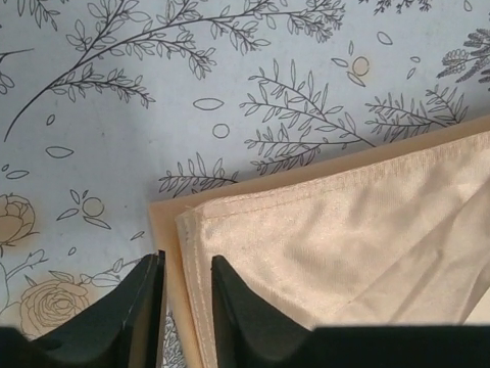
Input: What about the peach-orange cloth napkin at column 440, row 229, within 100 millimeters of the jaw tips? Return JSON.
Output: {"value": false}
